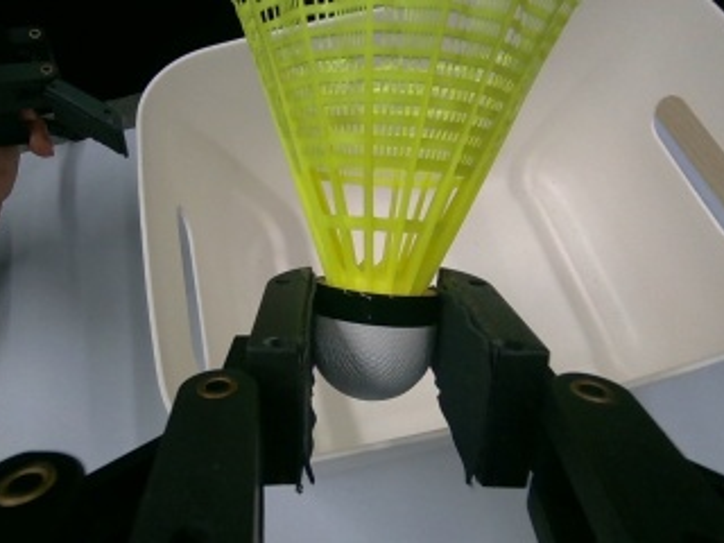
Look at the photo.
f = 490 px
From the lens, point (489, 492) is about 276 mm away.
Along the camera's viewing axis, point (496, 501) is 274 mm out.
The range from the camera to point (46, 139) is 251 mm.
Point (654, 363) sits 296 mm from the camera.
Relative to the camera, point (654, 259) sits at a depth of 288 mm.
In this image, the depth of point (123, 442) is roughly 281 mm.
